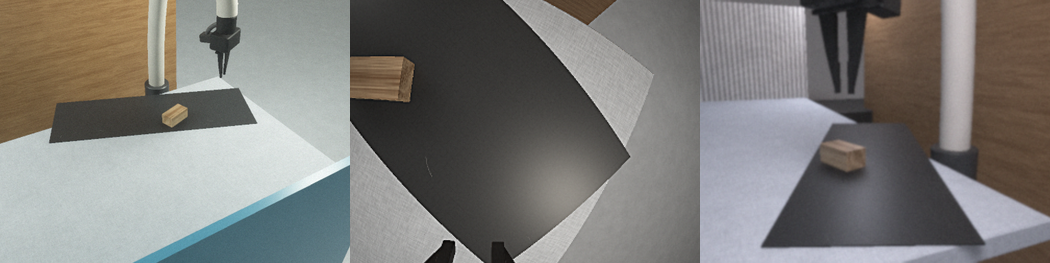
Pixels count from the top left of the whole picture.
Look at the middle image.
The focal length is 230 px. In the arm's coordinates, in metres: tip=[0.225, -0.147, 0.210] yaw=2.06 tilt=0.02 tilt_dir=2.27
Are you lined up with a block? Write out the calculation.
Block: at (374, 79)
Where the gripper would land: (482, 174)
Offset right in the picture ≈ -0.104 m
Offset up in the picture ≈ 0.101 m
Picture right, in the arm's axes = (cos(yaw), sin(yaw)) = (cos(2.06), sin(2.06)) = (-0.470, 0.883)
Picture up, in the arm's axes = (-sin(yaw), cos(yaw)) = (-0.883, -0.470)
Move = offset right * picture right + offset up * picture up = -0.104 * (-0.470, 0.883) + 0.101 * (-0.883, -0.470) = (-0.040, -0.139) m
New position = tip + move = (0.225, -0.147) + (-0.040, -0.139) = (0.185, -0.286) m
Distance to move = sqrt((-0.040)^2 + (-0.139)^2) = 0.145 m
Lined up (within 0.02 m)? 0.145 >= 0.02, so no
